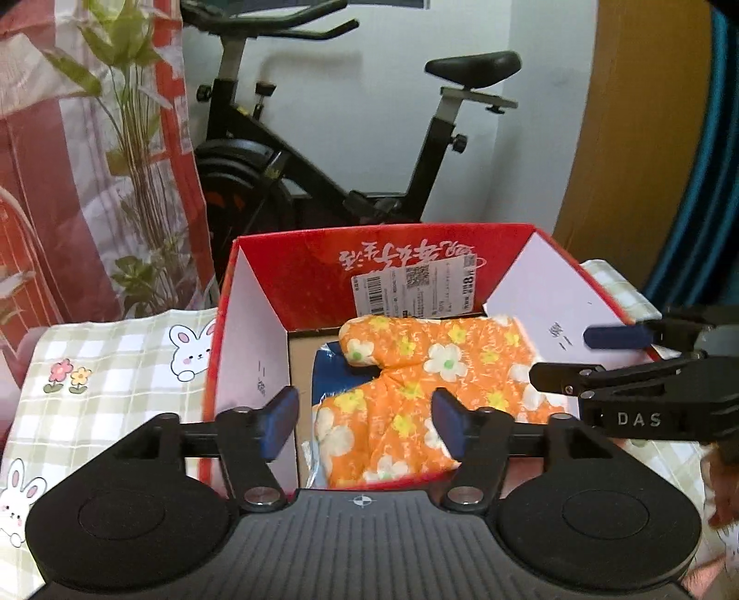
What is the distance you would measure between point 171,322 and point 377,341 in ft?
0.919

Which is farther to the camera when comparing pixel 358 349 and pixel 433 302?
pixel 433 302

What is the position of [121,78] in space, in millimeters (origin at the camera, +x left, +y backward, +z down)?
(454, -405, -438)

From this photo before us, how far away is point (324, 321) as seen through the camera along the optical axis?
362mm

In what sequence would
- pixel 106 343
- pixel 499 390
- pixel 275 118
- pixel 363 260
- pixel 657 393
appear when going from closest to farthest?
pixel 657 393 < pixel 499 390 < pixel 363 260 < pixel 106 343 < pixel 275 118

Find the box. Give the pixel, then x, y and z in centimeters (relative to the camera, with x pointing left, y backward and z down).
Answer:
[324,268], at (3.9, -32.3, -4.3)

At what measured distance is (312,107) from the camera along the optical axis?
3.310ft

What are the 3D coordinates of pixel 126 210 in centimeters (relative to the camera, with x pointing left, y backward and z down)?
(46.6, -53.6, -20.2)

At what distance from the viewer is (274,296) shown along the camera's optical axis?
332mm

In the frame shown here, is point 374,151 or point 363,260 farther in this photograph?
point 374,151

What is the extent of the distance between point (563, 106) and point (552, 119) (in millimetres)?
58

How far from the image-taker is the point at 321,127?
1.051 m

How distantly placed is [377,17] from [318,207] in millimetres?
682

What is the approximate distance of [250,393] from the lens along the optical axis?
0.217 meters

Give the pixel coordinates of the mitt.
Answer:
(427, 391)

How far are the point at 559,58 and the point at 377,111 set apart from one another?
2.037ft

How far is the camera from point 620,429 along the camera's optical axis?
116 mm

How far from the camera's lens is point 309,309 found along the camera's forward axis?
34.9cm

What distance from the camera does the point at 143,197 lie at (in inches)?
23.01
